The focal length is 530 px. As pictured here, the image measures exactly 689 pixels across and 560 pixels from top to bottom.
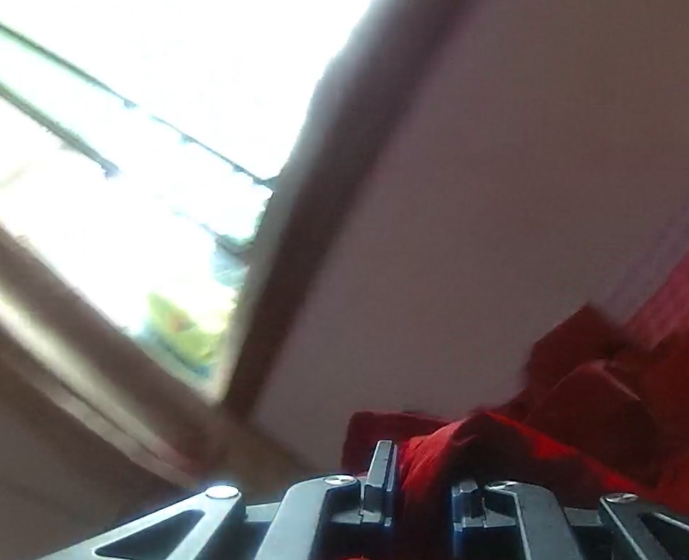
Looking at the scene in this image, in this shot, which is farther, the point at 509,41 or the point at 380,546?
the point at 509,41

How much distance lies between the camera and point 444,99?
0.55 metres

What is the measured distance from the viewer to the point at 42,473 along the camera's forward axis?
1533mm

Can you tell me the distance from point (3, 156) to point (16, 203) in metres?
0.14

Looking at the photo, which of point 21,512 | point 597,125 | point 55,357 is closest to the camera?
point 597,125

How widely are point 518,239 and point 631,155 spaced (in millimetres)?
167

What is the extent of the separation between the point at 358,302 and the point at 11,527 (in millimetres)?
1517

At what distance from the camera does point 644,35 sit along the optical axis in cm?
41.9

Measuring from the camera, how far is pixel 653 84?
1.437ft

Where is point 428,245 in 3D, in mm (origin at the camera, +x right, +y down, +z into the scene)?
(103, -43, 658)

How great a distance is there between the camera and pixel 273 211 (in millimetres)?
769

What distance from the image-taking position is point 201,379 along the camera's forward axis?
3.599 ft

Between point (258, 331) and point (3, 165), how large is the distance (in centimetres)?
89.2

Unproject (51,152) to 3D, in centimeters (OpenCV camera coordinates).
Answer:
(-65.7, -29.4, 104.9)

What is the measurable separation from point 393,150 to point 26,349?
2.918 ft

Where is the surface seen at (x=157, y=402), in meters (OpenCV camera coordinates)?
(-0.394, 0.243, 1.053)

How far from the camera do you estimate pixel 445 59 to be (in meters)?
0.53

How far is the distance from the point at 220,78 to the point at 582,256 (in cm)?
56.8

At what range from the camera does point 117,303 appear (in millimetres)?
1176

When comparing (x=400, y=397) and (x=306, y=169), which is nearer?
(x=306, y=169)

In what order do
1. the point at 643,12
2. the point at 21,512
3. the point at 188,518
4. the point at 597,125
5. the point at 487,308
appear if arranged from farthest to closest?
1. the point at 21,512
2. the point at 487,308
3. the point at 597,125
4. the point at 643,12
5. the point at 188,518

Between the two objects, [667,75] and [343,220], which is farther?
[343,220]

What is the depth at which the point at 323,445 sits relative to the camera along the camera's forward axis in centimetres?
98.6
